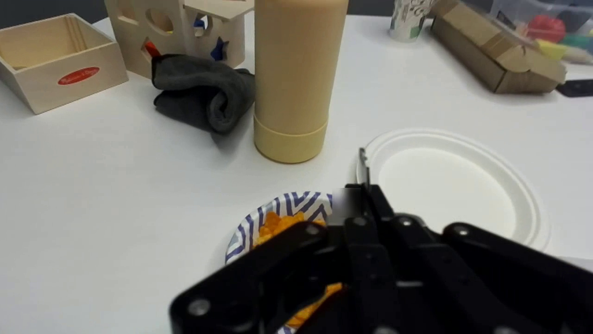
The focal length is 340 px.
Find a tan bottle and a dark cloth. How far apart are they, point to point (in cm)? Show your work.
Tan bottle: pixel (299, 24), depth ≈ 30.3 cm
Dark cloth: pixel (206, 99), depth ≈ 43.2 cm
Difference in the image plane ≈ 12.4 cm
Depth difference = 43.2 − 30.3 = 12.9 cm
Straight-line distance = √(difference in the image plane² + depth difference²) = √(12.4² + 12.9²) = 17.9 cm
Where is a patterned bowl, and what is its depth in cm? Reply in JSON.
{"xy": [312, 203], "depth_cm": 34.5}
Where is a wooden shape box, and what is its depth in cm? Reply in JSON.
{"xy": [77, 59], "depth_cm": 45.6}
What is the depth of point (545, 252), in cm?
37.0
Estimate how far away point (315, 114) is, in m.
0.382
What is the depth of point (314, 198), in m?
0.344
